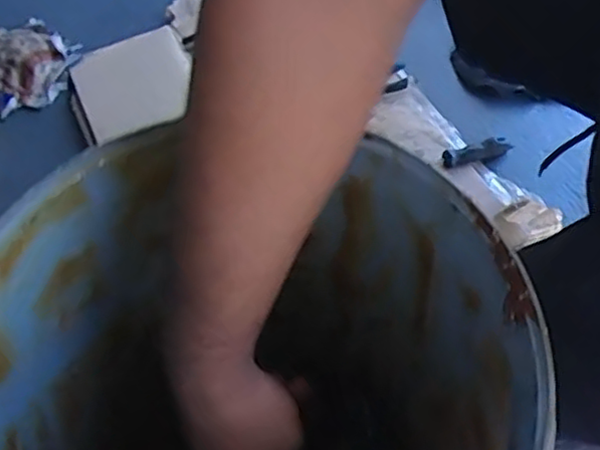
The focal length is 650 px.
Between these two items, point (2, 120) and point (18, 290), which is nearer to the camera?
point (18, 290)

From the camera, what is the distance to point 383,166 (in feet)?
1.324

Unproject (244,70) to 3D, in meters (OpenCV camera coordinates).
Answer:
(-0.022, -0.061, 0.258)

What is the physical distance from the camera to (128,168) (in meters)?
0.409

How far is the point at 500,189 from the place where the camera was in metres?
0.833

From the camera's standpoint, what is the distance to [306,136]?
0.277 metres

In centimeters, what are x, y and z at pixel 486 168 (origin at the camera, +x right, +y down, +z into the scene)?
(24.9, -7.6, 86.3)

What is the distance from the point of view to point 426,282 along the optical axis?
437 mm

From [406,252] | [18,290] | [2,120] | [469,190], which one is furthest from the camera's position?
[2,120]

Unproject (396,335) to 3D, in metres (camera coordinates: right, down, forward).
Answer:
(0.078, 0.090, 0.526)

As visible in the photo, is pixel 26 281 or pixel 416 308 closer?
pixel 26 281

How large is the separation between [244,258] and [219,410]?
0.348 feet

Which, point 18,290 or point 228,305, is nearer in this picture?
point 228,305

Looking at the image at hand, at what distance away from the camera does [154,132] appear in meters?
0.400

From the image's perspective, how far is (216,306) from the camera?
326 millimetres

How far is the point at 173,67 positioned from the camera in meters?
0.981

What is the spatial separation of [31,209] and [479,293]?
0.867 feet

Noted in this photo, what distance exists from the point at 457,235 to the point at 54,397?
297 millimetres

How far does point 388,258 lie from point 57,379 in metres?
0.246

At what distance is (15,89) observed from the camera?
951 mm

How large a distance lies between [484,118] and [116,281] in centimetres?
63.3

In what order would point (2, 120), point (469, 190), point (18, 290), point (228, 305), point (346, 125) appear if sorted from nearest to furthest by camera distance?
1. point (346, 125)
2. point (228, 305)
3. point (18, 290)
4. point (469, 190)
5. point (2, 120)

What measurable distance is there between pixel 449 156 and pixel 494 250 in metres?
0.529
